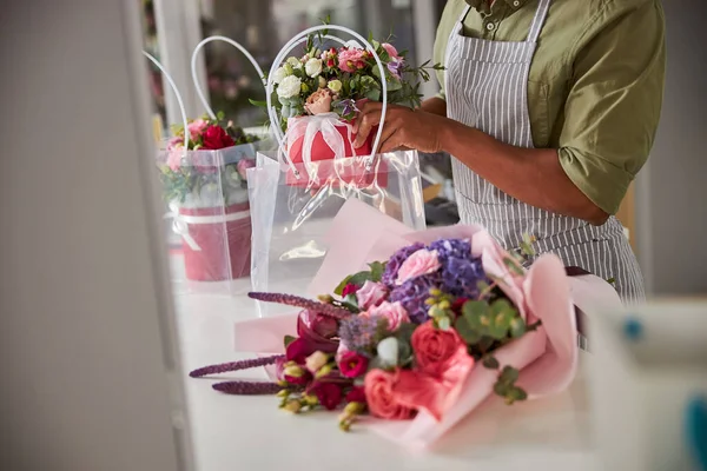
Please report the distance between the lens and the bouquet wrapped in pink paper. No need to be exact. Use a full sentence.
The range from the camera to the bouquet wrapped in pink paper is 1.4 m.
